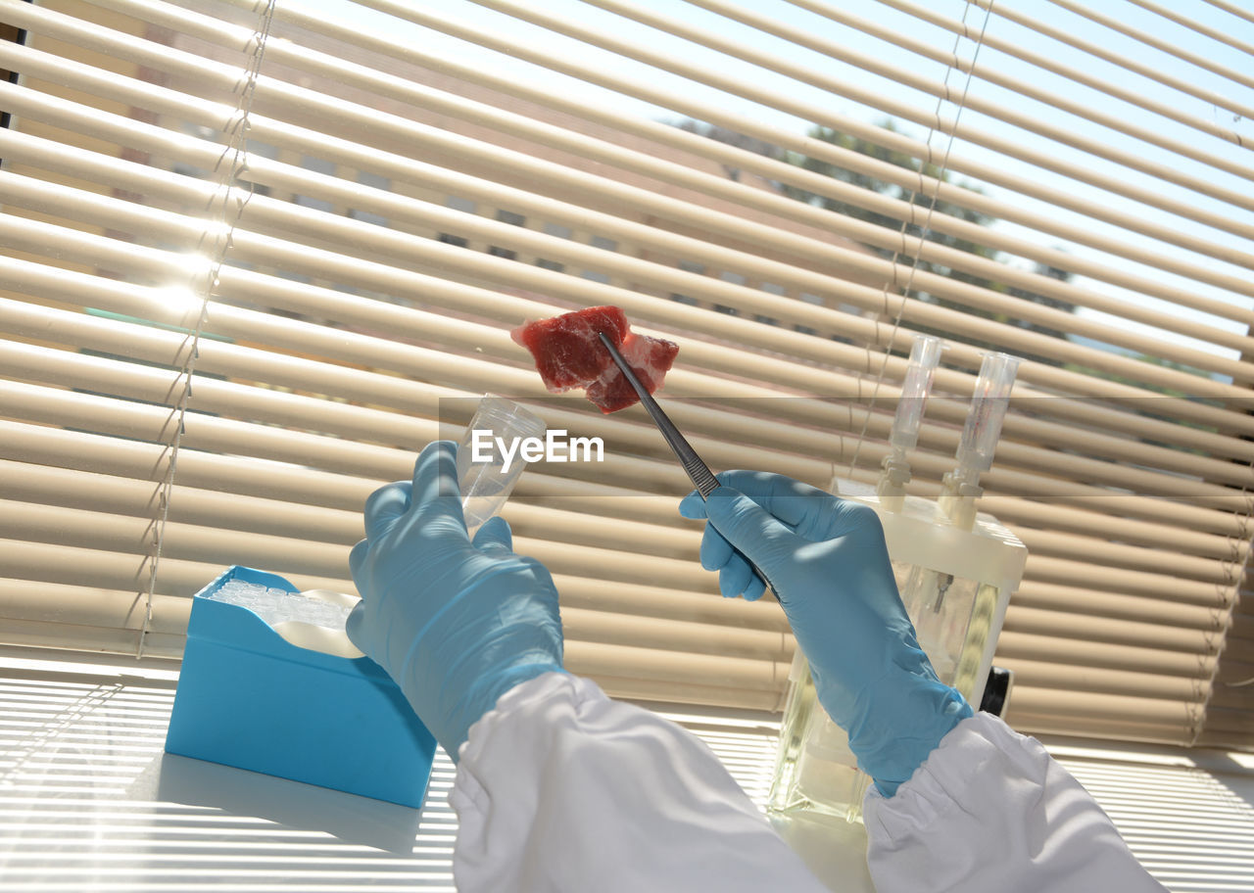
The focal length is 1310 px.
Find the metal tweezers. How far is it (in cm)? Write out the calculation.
Location: (667, 428)
Opposite edges: (600, 333), (711, 492)
Apparent span = sqrt((711 - 600)**2 + (492 - 333)**2) = 194 px
Real span ~ 10.1 cm
Distance from the camera = focal length * real span / apparent span = 1310 * 10.1 / 194 = 68.2 cm
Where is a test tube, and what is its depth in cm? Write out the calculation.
Location: (979, 438)
Opposite edges: (954, 523), (1003, 353)
Apparent span = sqrt((1003 - 954)**2 + (523 - 353)**2) = 177 px
Real span ~ 11.4 cm
Distance from the camera = focal length * real span / apparent span = 1310 * 11.4 / 177 = 84.4 cm
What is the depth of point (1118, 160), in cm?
107.1
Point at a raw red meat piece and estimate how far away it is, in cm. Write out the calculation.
Location: (591, 357)
Opposite edges: (510, 336), (668, 369)
Apparent span = sqrt((668 - 510)**2 + (369 - 336)**2) = 161 px
Real span ~ 8.7 cm
Distance from the camera = focal length * real span / apparent span = 1310 * 8.7 / 161 = 70.8 cm
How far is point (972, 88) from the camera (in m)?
1.017
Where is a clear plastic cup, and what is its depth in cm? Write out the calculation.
Location: (494, 455)
Opposite edges: (468, 530), (513, 401)
Apparent span = sqrt((513 - 468)**2 + (530 - 401)**2) = 137 px
Real span ~ 7.1 cm
Distance from the camera = focal length * real span / apparent span = 1310 * 7.1 / 137 = 67.9 cm
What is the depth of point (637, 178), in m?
0.946
